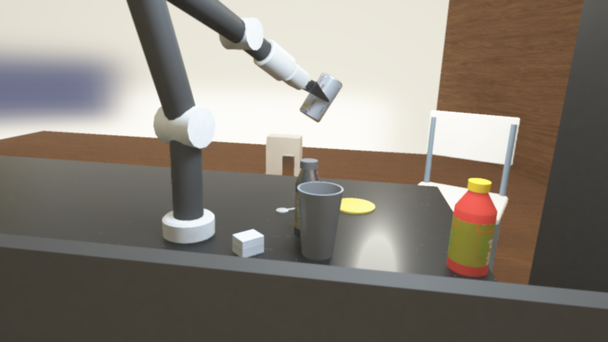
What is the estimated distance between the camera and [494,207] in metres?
0.570

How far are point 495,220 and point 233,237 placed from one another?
0.383 m

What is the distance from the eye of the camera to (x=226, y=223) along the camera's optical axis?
0.743m

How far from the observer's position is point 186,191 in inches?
25.39

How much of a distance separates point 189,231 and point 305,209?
0.196 metres

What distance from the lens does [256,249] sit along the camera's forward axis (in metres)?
0.623

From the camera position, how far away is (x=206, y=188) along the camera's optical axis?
940mm

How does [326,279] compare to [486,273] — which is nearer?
[326,279]

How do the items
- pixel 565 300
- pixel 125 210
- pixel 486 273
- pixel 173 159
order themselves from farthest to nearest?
pixel 125 210 → pixel 173 159 → pixel 486 273 → pixel 565 300

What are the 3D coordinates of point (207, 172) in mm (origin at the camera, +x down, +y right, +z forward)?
(5, -258, 1077)

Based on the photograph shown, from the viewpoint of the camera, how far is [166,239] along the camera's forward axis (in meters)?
0.667

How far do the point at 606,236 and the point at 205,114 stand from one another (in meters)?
0.761

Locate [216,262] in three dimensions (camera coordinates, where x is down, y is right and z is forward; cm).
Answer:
(6.3, -6.1, 27.9)

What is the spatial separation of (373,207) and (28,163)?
943 millimetres

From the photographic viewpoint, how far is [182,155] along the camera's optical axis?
629 millimetres

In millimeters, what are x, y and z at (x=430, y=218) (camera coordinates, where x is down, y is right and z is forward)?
(94, 253, 806)

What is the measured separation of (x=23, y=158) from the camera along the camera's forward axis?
1.157 metres

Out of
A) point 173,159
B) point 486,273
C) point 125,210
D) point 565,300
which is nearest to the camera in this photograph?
point 565,300

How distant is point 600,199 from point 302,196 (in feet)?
1.991

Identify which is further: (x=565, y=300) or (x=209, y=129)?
(x=209, y=129)

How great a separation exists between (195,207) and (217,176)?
39.6cm

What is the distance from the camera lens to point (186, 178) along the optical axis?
25.19 inches
